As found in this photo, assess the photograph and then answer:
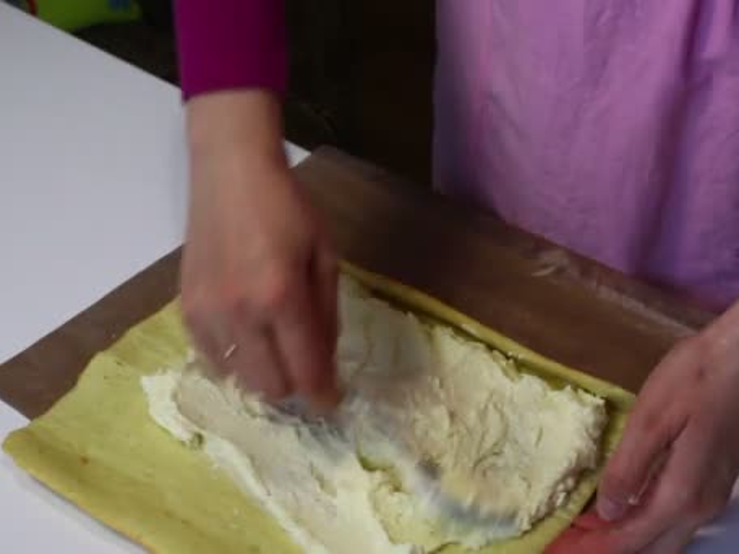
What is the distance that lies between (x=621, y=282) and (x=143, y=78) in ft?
1.48

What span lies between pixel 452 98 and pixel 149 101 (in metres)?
0.27

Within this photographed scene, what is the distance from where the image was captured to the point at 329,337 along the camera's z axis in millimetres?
585

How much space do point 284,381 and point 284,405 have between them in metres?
0.10

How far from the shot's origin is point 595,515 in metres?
0.60

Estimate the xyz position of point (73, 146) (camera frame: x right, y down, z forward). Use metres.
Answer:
(-0.24, -0.11, 0.89)

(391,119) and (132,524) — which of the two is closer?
(132,524)

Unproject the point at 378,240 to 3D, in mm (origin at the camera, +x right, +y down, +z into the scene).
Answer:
(7, -27, 813)

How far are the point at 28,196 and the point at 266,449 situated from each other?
32 centimetres

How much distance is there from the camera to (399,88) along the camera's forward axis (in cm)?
198

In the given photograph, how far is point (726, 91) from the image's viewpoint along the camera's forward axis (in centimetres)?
68

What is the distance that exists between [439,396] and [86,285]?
27cm

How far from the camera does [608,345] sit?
72cm

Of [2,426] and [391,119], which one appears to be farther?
[391,119]

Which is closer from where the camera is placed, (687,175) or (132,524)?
(132,524)

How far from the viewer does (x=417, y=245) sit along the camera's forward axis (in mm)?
805

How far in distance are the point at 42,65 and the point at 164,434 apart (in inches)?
17.5

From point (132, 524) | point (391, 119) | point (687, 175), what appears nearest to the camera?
point (132, 524)

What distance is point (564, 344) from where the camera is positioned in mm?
727

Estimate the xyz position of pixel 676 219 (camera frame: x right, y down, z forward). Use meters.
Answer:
(0.22, -0.04, 0.77)

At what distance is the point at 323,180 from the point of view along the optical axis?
2.79ft

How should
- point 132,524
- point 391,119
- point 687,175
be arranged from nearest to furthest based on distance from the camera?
point 132,524 → point 687,175 → point 391,119

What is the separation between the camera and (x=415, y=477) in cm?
64
